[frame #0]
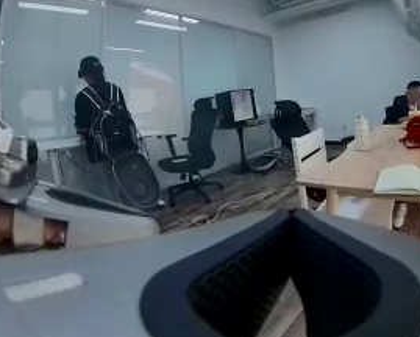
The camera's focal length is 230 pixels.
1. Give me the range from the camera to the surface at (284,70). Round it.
Around 4.3 m.
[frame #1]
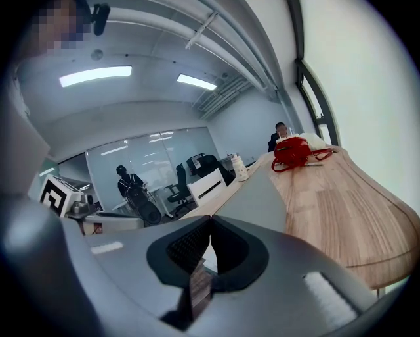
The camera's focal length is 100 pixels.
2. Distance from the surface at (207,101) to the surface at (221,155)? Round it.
About 2.3 m.
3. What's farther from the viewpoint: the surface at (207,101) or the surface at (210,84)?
I'd go with the surface at (207,101).
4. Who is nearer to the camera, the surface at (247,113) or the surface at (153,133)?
Going with the surface at (153,133).
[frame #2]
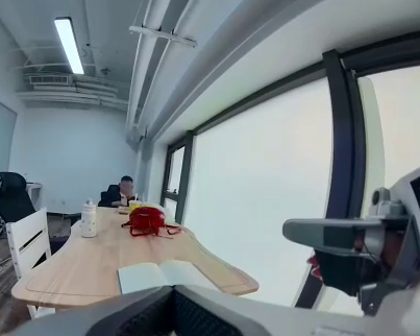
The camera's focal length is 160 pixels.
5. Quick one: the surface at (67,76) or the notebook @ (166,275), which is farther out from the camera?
I'd go with the surface at (67,76).
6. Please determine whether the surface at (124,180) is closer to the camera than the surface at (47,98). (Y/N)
Y
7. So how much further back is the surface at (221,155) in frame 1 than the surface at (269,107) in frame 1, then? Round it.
by 1.9 m
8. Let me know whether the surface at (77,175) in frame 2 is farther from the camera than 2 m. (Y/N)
Y
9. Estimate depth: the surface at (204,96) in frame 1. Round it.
I'd say 3.2 m.
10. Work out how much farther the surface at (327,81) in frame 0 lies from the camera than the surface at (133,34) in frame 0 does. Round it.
Approximately 1.0 m.
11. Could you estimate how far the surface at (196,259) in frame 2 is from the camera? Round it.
Looks like 0.6 m.
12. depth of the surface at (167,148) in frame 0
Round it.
3.2 m or so.
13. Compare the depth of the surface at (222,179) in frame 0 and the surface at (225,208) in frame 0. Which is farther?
The surface at (222,179) in frame 0 is more distant.
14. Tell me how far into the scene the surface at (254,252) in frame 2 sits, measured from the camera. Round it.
Roughly 1.0 m from the viewpoint.
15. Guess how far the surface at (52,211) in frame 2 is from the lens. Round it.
Looks like 2.3 m.
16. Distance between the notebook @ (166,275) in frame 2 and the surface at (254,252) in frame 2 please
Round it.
I get 0.7 m.
